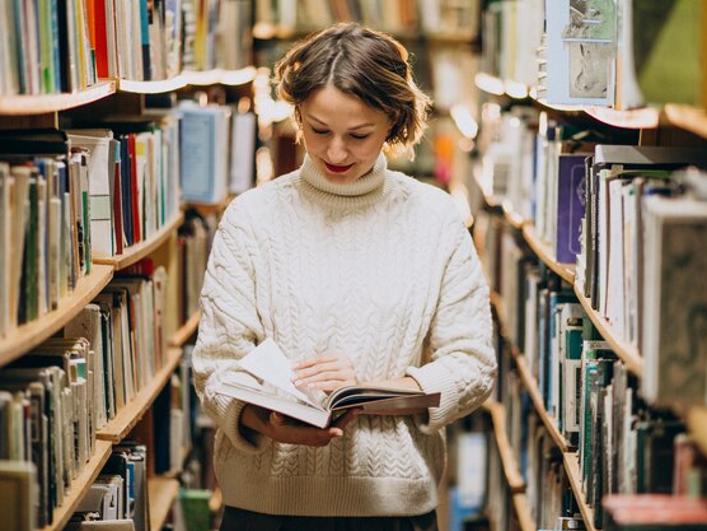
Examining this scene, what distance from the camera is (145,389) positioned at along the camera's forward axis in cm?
302

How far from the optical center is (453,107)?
17.0 feet

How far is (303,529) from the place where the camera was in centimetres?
219

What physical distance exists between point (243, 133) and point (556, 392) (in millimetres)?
2023

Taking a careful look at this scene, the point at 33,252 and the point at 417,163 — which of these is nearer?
the point at 33,252

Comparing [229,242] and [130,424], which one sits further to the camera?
[130,424]

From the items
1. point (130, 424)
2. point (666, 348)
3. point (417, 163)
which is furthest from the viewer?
point (417, 163)

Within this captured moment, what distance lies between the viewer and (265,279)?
2.16m

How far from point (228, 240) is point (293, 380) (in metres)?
0.33

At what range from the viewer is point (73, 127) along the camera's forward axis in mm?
2747

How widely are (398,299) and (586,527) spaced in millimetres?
660

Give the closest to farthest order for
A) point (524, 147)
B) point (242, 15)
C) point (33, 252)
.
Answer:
point (33, 252) < point (524, 147) < point (242, 15)

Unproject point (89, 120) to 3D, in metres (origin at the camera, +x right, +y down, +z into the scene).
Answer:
(-0.70, -0.38, 2.87)

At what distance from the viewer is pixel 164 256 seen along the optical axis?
345 centimetres

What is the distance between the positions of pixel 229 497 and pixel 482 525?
220 centimetres

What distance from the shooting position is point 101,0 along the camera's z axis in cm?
251

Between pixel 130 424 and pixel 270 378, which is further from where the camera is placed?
pixel 130 424

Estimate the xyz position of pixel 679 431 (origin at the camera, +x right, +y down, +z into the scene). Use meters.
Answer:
(0.52, 0.26, 1.73)

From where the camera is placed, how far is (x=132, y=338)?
288 centimetres

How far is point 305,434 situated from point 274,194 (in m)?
0.52

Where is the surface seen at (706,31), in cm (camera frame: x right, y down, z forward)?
(49, -33, 151)

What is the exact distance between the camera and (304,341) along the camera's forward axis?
214 centimetres

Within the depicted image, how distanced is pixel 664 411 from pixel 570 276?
81cm
